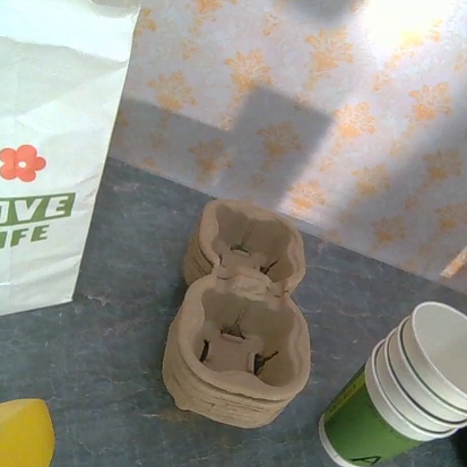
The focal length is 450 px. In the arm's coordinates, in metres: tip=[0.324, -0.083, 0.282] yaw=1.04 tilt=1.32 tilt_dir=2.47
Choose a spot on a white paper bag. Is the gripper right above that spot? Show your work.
White paper bag: at (17, 63)
Going straight down, the gripper lands: below the picture
Offset right in the picture ≈ -0.118 m
Offset up in the picture ≈ 0.181 m
Picture right, in the arm's axes = (cos(yaw), sin(yaw)) = (cos(1.04), sin(1.04)) = (0.506, 0.862)
Picture up, in the arm's axes = (-sin(yaw), cos(yaw)) = (-0.862, 0.506)
Move = offset right × picture right + offset up × picture up = -0.118 × (0.506, 0.862) + 0.181 × (-0.862, 0.506) = (-0.216, -0.010) m
New position = tip + move = (0.324, -0.083) + (-0.216, -0.010) = (0.108, -0.093) m
Distance to move = √((-0.216)² + (-0.010)²) = 0.216 m
Lined up (within 0.02 m)? 0.216 ≥ 0.02, so no
